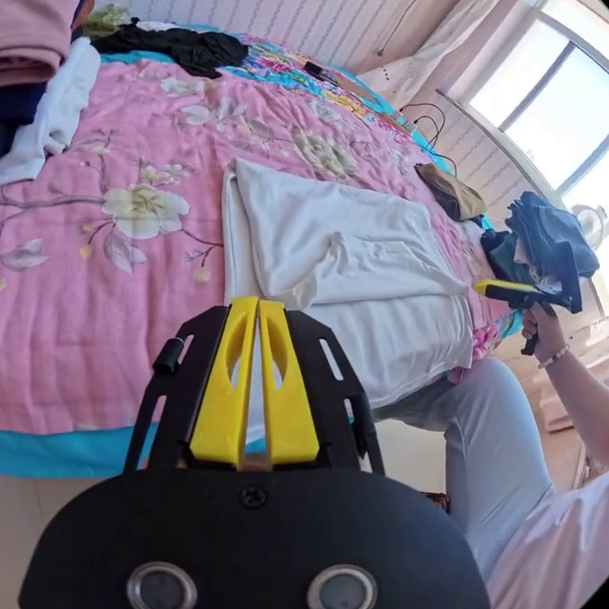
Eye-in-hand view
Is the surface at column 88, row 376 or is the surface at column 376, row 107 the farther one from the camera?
Farther: the surface at column 376, row 107

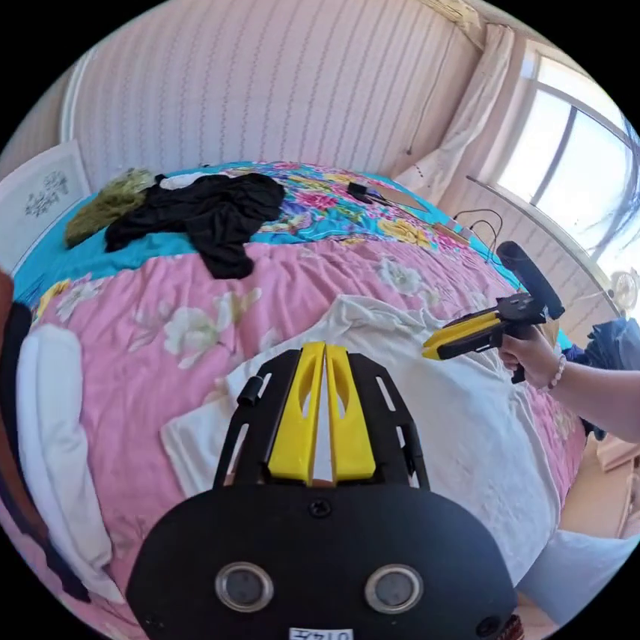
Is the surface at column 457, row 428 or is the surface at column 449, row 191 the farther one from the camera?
Farther: the surface at column 449, row 191

